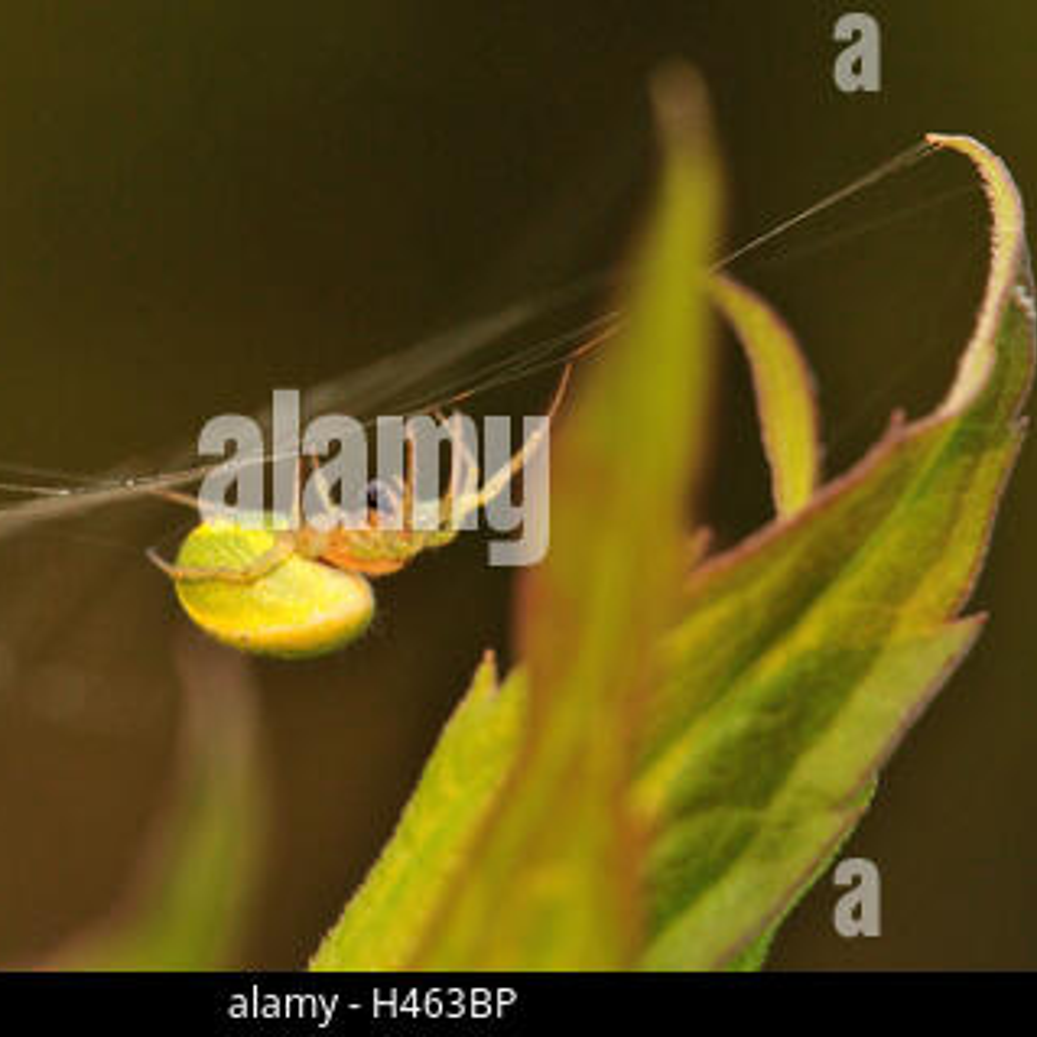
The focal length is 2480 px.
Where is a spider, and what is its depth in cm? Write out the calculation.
Location: (320, 560)
Edge pixels: (193, 619), (564, 394)
Apparent size = √((564 - 193)² + (619 - 394)²) = 434 px
Real size ≈ 1.3 cm
Distance from the camera = focal length × real size / apparent size = 2480 × 1.3 / 434 = 7.4 cm
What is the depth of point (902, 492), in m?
0.07
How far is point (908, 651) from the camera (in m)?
0.07
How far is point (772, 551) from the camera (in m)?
0.06
